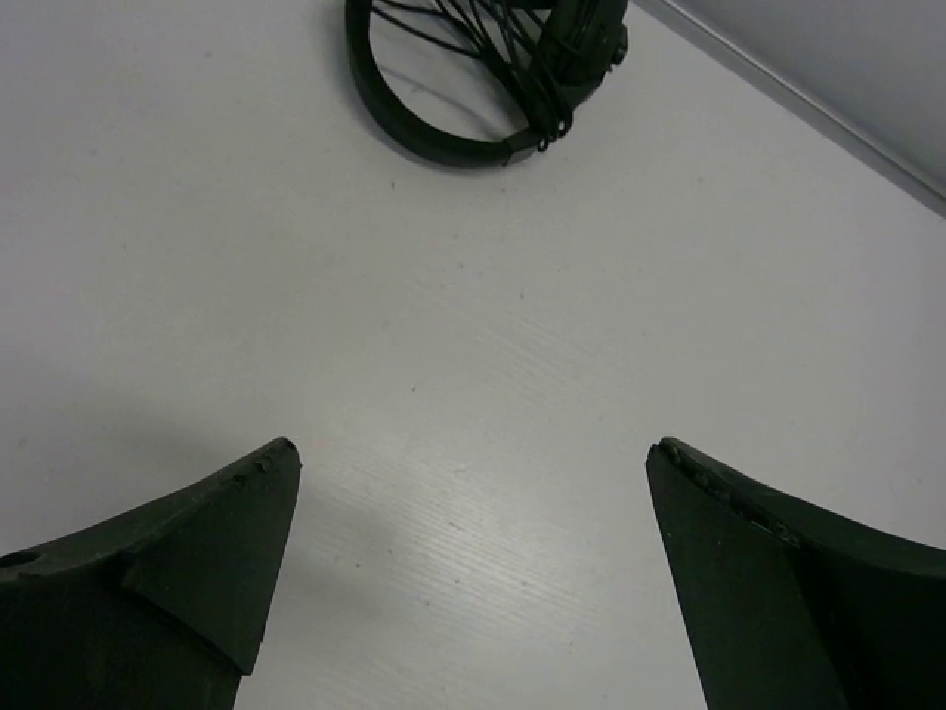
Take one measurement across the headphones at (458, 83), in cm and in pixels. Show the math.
Physical span ≈ 15.1 cm
Edges: (355, 83), (600, 83)
Span in pixels = 600 − 355 = 245 px
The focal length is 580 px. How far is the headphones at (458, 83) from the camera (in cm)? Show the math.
Distance = focal length × physical span ÷ span in pixels = 580 × 15.1 ÷ 245 = 35.7 cm
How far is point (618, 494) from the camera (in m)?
0.361
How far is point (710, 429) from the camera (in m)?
0.392
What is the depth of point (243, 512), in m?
0.112
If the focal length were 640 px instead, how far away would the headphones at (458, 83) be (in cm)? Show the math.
Distance = focal length × physical span ÷ span in pixels = 640 × 15.1 ÷ 245 = 39.4 cm
